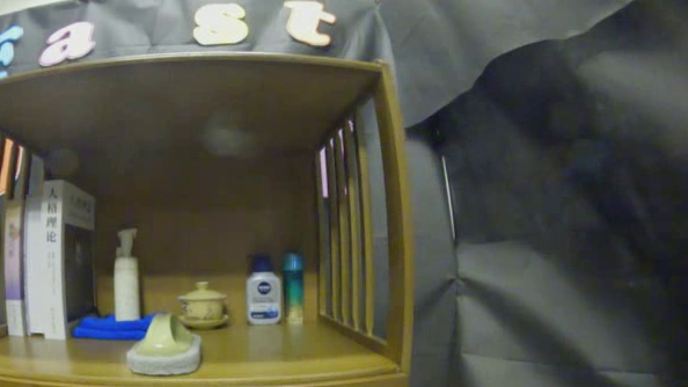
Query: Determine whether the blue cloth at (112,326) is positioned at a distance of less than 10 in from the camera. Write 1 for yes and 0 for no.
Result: 0
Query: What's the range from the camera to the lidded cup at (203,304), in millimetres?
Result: 538 mm
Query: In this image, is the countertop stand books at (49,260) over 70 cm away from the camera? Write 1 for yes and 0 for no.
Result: 0
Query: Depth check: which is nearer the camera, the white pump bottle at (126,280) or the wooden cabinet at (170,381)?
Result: the wooden cabinet
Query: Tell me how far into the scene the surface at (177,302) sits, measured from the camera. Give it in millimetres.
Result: 594 mm
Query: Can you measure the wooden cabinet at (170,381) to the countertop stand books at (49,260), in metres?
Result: 0.306 m
